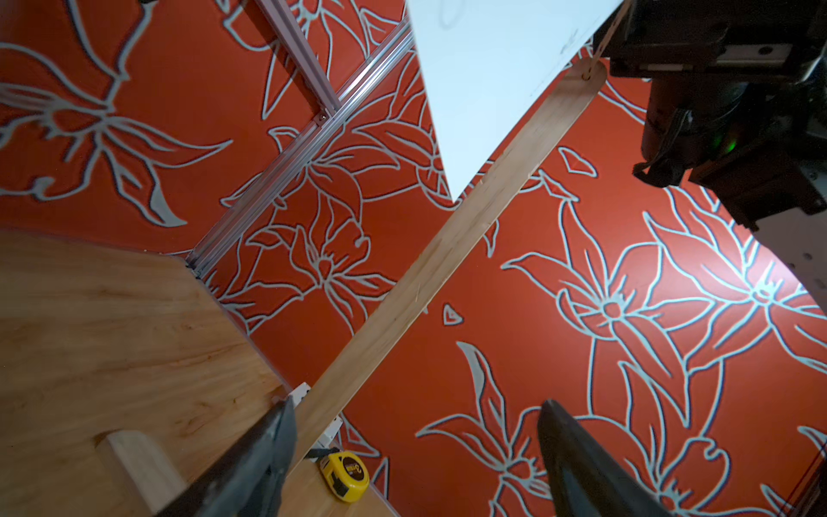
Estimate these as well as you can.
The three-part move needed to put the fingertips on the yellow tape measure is 10 centimetres to the left, 31 centimetres down and 15 centimetres forward.
